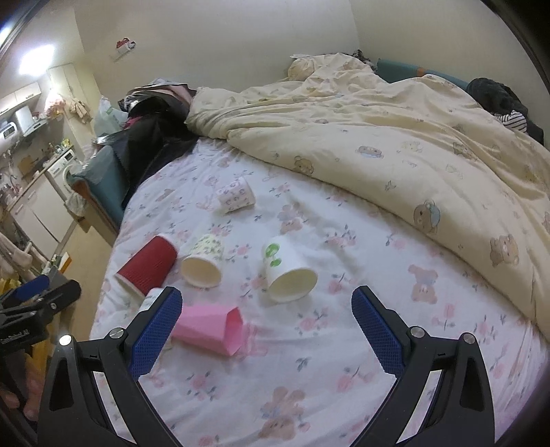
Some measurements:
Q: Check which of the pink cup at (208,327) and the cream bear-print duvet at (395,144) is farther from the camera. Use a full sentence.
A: Of the pair the pink cup at (208,327) and the cream bear-print duvet at (395,144), the one farther out is the cream bear-print duvet.
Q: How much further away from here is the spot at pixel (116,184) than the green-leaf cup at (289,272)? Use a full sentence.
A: The spot at pixel (116,184) sits deeper in the scene than the green-leaf cup at (289,272), by 27.3cm.
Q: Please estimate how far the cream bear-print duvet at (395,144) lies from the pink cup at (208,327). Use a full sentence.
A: A string stretched from the cream bear-print duvet at (395,144) to the pink cup at (208,327) would measure 50.3cm.
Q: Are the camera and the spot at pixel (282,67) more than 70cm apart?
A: yes
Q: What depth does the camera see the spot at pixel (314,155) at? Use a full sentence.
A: Seen from the camera, the spot at pixel (314,155) lies at a depth of 43.0cm.
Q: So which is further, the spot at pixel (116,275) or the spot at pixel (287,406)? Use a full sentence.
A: Of the spot at pixel (116,275) and the spot at pixel (287,406), the more remote from the camera is the spot at pixel (116,275).
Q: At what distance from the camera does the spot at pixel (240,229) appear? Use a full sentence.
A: The camera is separated from the spot at pixel (240,229) by 42.8cm.
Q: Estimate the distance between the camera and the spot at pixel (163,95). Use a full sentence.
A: Along the camera's viewing axis, the spot at pixel (163,95) is 90.5cm out.
